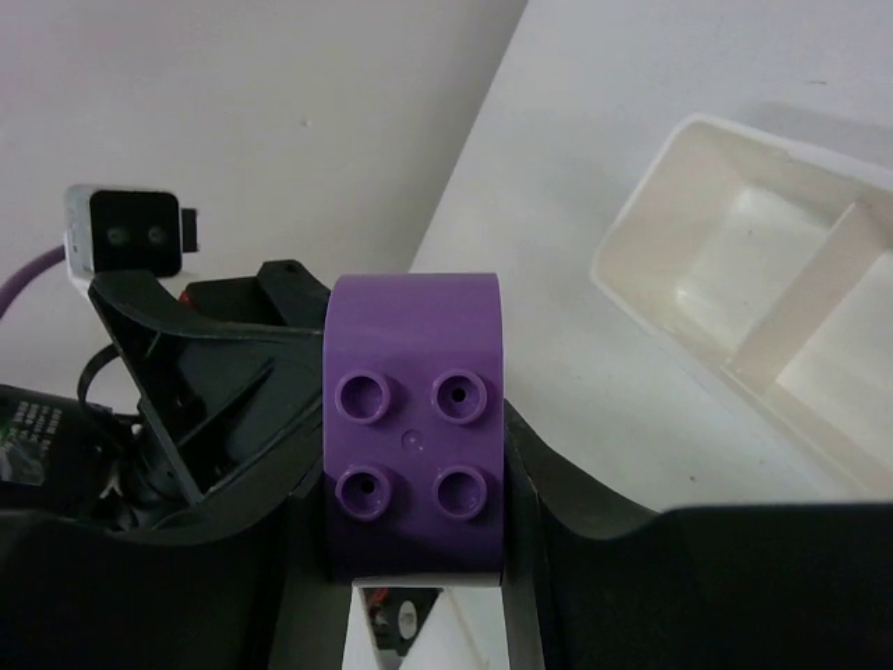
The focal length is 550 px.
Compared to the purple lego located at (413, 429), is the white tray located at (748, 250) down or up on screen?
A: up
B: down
A
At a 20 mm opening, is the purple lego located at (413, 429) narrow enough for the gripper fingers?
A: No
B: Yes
A
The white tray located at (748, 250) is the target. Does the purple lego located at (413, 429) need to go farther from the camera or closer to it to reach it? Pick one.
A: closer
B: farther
B
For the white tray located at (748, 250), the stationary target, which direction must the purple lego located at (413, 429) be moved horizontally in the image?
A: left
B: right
B
